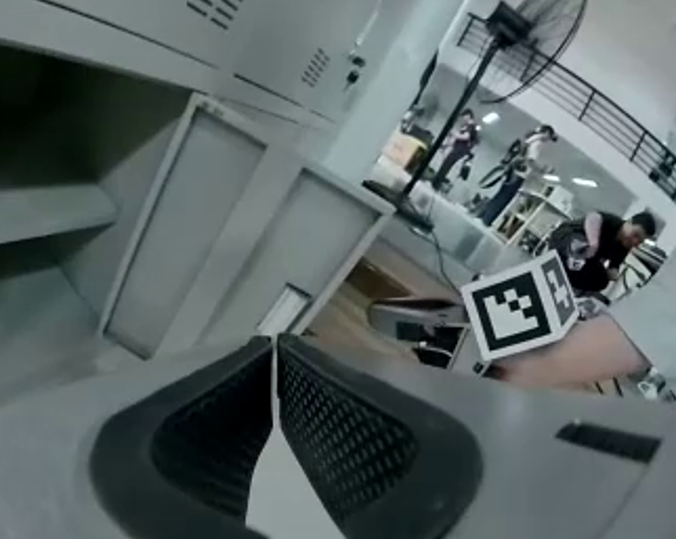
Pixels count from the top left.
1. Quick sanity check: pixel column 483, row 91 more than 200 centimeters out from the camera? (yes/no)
yes
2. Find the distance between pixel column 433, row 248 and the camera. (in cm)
~130.9 centimeters
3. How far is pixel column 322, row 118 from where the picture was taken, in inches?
~25.6 inches
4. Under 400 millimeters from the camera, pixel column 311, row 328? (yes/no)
no
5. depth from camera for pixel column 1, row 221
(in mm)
~221 millimeters
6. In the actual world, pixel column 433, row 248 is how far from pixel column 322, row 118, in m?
~0.816 meters
